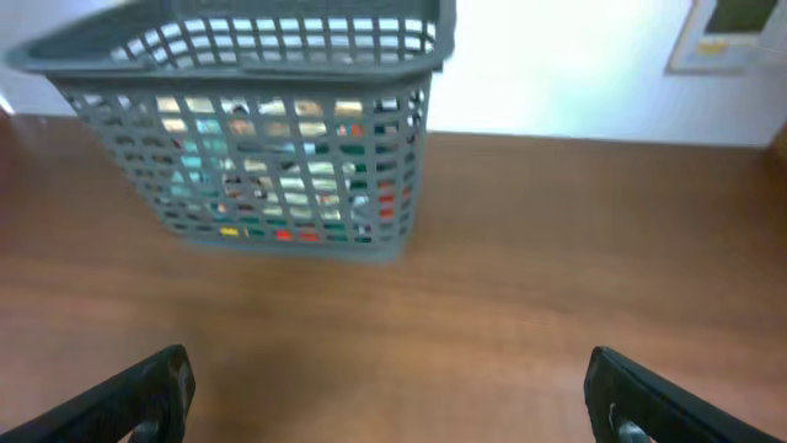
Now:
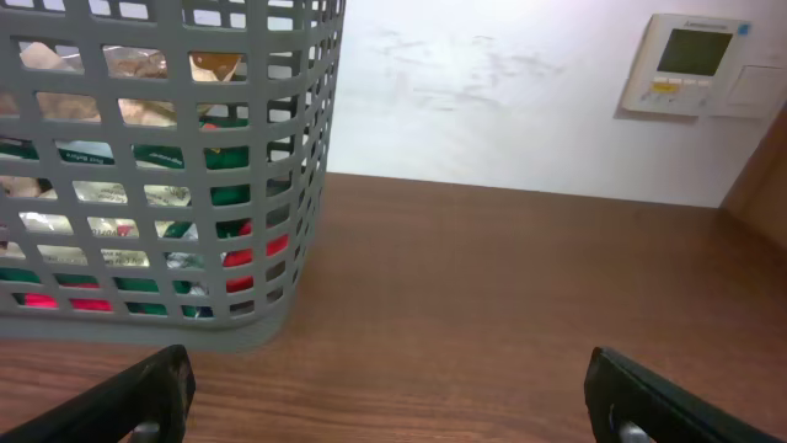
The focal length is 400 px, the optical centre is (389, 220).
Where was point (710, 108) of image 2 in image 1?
[758, 61]
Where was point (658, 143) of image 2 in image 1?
[705, 94]
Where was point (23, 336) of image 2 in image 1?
[268, 252]
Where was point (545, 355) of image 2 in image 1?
[570, 266]
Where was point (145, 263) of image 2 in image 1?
[338, 216]
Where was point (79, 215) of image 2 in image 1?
[312, 195]
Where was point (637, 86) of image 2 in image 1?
[684, 49]
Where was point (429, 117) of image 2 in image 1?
[499, 85]
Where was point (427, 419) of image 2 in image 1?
[490, 298]
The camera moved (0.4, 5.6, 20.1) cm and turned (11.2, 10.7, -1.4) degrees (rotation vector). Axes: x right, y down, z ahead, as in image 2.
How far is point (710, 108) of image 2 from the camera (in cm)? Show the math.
Match in image 1: (758, 61)
Lens distortion: small
Without the rotation = (758, 61) rotated by (-11.2, -10.7, 1.4) degrees = (628, 167)
Disparity in x = 628 - 710 = -82 px
Pixels from centre = 628 - 389 = 239 px
Depth = (focal length * move right - pixels from centre * move ahead) / disparity = (400 * 0.4 - 239 * 20.1) / (-82) = (160 - 4803.9) / (-82) = -4643.9 / (-82) = 56.6 cm
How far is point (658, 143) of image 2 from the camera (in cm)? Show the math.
Match in image 1: (705, 94)
Lens distortion: small
Without the rotation = (705, 94) rotated by (-11.2, -10.7, 1.4) degrees = (591, 191)
Disparity in x = 591 - 658 = -67 px
Pixels from centre = 591 - 389 = 202 px
Depth = (focal length * move right - pixels from centre * move ahead) / disparity = (400 * 0.4 - 202 * 20.1) / (-67) = (160 - 4060.2) / (-67) = -3900.2 / (-67) = 58.2 cm
